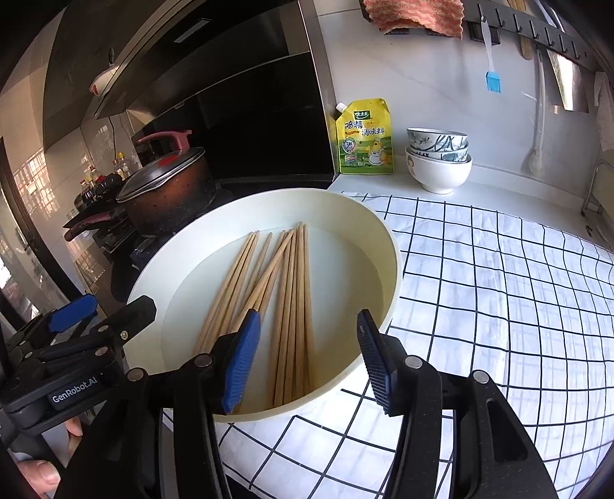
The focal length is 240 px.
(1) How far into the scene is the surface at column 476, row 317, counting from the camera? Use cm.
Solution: approx. 20.1 cm
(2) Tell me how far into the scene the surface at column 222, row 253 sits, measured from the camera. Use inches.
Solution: approx. 13.0 in
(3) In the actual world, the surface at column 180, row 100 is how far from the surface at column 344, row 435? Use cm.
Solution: approx. 83.8 cm
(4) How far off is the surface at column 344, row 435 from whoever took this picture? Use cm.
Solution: approx. 15.3 cm
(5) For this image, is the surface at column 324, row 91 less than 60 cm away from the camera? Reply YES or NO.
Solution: YES
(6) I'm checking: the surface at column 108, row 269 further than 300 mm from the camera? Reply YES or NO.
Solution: YES
